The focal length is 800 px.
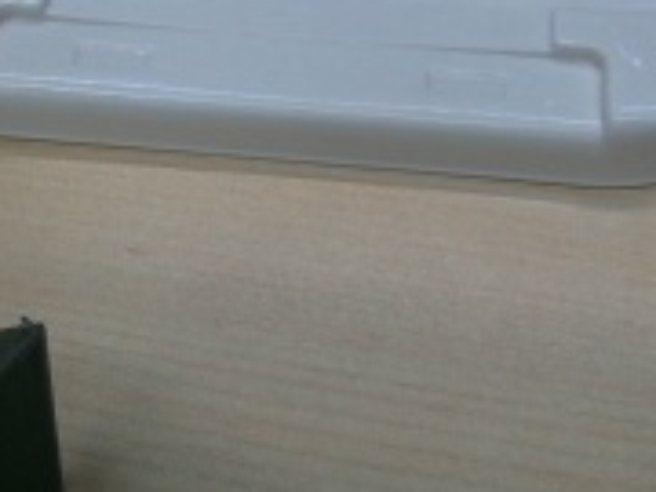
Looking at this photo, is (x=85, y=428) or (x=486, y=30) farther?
(x=486, y=30)

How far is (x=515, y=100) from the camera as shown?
0.379 feet

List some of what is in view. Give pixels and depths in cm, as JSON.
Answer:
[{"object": "white lid", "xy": [340, 30], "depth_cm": 12.9}]

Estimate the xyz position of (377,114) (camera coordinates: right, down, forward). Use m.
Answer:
(0.007, -0.019, 0.116)

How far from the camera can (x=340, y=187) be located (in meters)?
0.12

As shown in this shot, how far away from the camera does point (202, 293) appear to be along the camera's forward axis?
0.11 meters

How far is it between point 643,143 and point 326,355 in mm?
55

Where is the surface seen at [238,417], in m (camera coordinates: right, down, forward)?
(-0.012, 0.023, 0.104)

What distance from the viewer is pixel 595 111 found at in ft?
0.37

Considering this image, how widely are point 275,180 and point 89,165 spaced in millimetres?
29

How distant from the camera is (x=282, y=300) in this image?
0.369 ft

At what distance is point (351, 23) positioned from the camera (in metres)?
0.13

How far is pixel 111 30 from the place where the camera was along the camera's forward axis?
4.89 inches

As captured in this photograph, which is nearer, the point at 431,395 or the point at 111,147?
the point at 431,395

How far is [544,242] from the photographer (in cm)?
11.6

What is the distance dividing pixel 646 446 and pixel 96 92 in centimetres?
9.2
